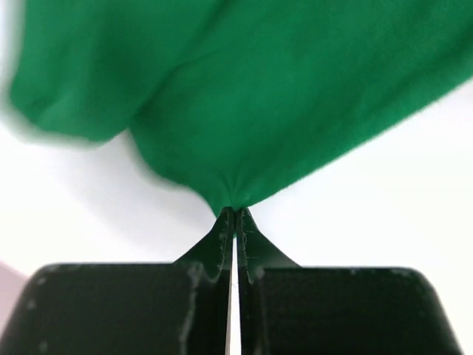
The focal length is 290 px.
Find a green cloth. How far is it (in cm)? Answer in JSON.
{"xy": [237, 95], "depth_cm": 15.4}
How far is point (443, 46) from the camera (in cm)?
11.9
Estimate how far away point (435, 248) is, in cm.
18.2
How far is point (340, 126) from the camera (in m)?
0.15
